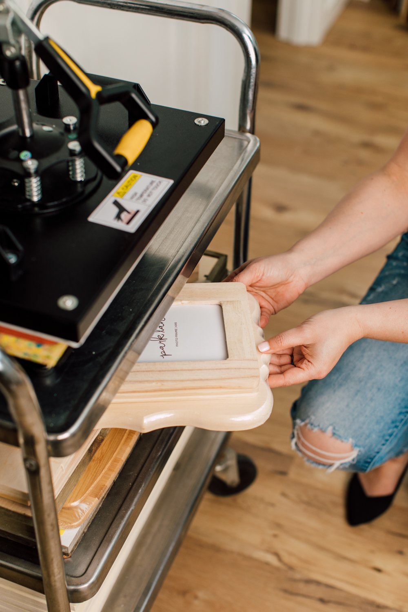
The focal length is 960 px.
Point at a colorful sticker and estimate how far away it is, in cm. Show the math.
Pixel: (130, 201)
Edges: (94, 222), (170, 178)
Span in pixels = sqrt((170 - 94)^2 + (222 - 178)^2) = 88 px
True span: about 10.4 cm
Depth = focal length * true span / span in pixels = 960 * 10.4 / 88 = 113.5 cm
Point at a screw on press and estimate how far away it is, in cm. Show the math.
Pixel: (32, 180)
Edges: (29, 159), (35, 201)
Span in pixels = sqrt((35 - 29)^2 + (201 - 159)^2) = 42 px
True span: about 4.8 cm
Depth = focal length * true span / span in pixels = 960 * 4.8 / 42 = 109.7 cm
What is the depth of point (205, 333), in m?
1.336
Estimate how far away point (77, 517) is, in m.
1.279
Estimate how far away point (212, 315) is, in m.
1.372
